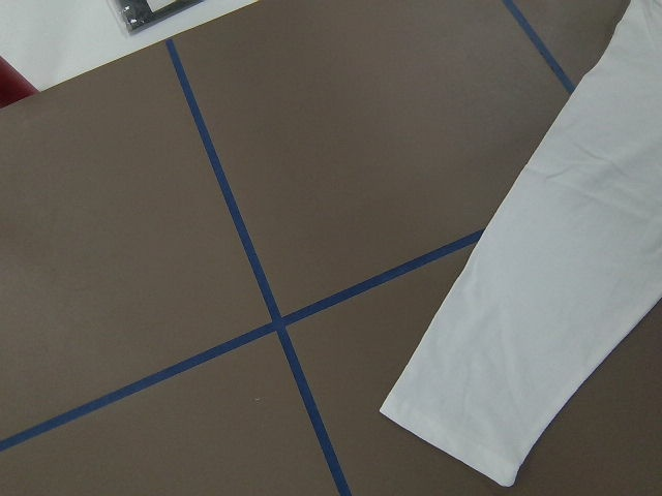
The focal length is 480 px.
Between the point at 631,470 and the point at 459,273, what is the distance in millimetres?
229

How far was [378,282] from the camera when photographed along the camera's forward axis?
0.498 meters

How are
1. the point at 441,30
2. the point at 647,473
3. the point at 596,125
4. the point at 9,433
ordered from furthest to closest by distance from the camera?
the point at 441,30 → the point at 596,125 → the point at 9,433 → the point at 647,473

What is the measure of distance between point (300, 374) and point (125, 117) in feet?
1.236

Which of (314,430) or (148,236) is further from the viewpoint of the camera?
(148,236)

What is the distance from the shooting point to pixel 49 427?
48.1 centimetres

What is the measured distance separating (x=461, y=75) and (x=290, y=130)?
0.210m

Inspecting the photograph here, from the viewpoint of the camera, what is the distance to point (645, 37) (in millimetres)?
551

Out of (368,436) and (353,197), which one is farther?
(353,197)

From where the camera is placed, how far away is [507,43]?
22.34 inches

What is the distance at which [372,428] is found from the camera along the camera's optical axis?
0.455 metres

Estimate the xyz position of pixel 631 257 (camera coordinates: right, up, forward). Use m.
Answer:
(0.300, -0.007, 0.480)

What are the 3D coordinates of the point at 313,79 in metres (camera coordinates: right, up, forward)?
(-0.021, 0.206, 0.578)

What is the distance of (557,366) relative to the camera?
456 millimetres

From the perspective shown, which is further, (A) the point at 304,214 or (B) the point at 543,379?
(A) the point at 304,214

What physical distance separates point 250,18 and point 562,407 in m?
0.570

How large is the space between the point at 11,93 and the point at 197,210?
1.176ft

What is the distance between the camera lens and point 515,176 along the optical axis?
51.7 cm

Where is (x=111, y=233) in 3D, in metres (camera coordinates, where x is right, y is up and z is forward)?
(-0.247, 0.020, 0.540)

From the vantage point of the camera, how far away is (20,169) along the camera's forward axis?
576mm

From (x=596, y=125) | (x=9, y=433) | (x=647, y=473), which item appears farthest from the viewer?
(x=596, y=125)

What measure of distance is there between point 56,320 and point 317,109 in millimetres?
372

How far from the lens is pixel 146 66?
0.606 meters
